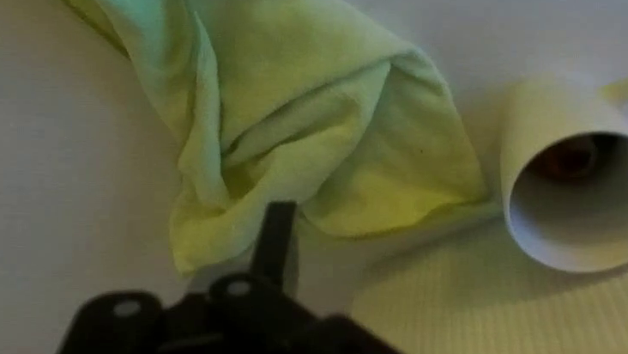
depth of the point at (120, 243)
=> 50.4 centimetres
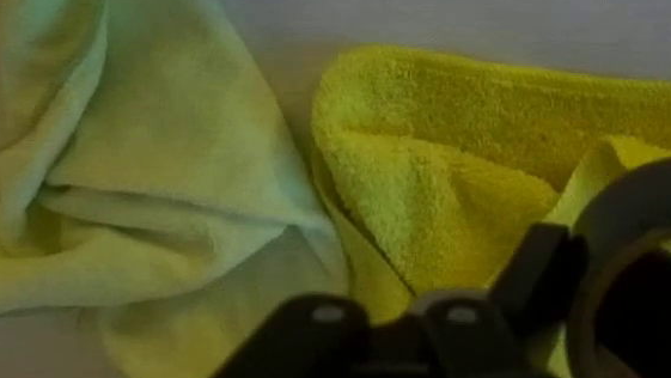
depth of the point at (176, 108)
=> 38.2 centimetres
